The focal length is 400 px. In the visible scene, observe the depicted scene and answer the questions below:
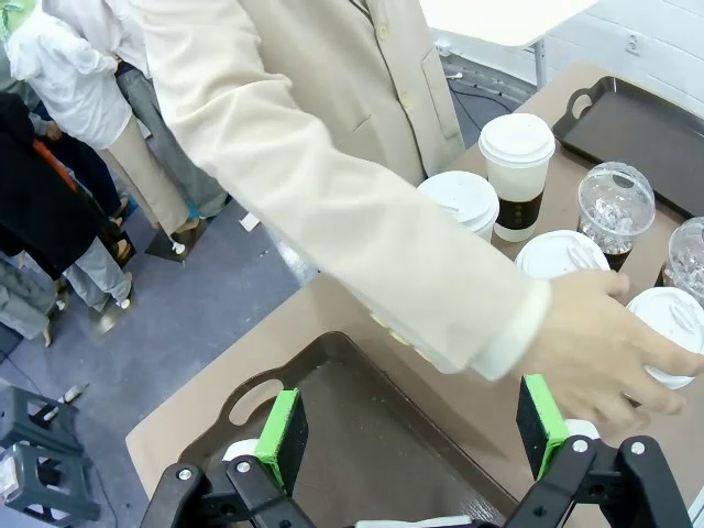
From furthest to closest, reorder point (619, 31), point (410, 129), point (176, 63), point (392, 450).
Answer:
1. point (619, 31)
2. point (410, 129)
3. point (392, 450)
4. point (176, 63)

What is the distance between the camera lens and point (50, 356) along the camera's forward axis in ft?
6.053

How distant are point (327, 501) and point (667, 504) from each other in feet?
1.325

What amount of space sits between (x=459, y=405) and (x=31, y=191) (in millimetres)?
1827

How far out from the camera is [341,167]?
0.282 meters

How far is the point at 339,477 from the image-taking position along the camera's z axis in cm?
41.1

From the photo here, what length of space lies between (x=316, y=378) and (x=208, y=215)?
177.6cm

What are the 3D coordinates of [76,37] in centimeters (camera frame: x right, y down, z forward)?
(-99.6, -86.5, 93.9)

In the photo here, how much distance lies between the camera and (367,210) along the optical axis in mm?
270

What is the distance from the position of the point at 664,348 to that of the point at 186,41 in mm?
475

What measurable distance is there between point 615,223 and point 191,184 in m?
1.924

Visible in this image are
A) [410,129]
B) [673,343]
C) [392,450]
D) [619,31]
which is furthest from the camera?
[619,31]

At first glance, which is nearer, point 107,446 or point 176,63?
point 176,63

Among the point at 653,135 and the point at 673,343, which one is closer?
the point at 673,343

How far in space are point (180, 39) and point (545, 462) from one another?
413mm

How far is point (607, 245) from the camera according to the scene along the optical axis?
13.86 inches

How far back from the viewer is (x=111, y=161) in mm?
1492

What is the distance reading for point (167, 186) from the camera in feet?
5.695

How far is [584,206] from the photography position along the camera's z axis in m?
0.345

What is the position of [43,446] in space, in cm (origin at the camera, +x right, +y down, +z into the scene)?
(-139.7, 71.4, 124.8)

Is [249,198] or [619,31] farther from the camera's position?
[619,31]

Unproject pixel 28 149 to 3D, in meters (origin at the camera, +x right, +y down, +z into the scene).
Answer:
(-1.422, -0.579, 1.202)

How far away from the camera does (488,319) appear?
0.845 ft
